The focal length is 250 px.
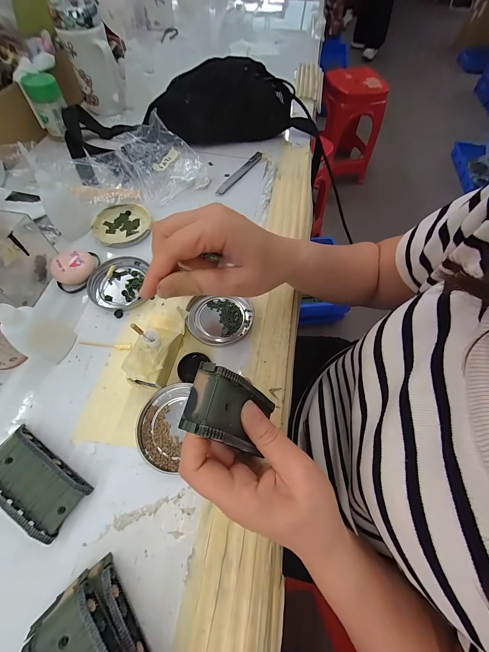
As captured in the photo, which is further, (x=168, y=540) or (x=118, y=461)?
(x=118, y=461)

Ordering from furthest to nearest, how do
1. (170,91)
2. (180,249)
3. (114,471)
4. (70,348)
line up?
(170,91) > (70,348) > (114,471) > (180,249)

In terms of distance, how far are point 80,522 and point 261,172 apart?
51.6 centimetres

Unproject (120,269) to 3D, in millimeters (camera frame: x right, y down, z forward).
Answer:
(-163, -75, 333)

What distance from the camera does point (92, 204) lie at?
36.4cm

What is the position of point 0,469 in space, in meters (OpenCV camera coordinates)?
(-0.210, 0.123, 0.218)

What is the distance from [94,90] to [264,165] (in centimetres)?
35.6

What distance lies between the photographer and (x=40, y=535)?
0.652 ft

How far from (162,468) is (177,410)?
52mm

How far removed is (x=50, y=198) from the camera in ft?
1.039

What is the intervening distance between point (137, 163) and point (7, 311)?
306 millimetres

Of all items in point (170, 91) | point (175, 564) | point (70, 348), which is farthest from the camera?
point (170, 91)

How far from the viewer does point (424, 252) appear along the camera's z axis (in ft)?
0.827

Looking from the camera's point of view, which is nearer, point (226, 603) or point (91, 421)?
point (226, 603)

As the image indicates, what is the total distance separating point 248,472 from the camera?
175 millimetres

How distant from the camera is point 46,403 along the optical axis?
0.842ft

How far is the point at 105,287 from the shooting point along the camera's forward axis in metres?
0.322

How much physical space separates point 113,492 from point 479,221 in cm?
38.2

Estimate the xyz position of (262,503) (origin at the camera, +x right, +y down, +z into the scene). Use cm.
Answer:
(1.1, 11.2, 16.0)

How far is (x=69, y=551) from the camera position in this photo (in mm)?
204

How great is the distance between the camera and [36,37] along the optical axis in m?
0.435

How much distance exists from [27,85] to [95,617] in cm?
67.5

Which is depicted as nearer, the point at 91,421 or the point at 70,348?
the point at 91,421
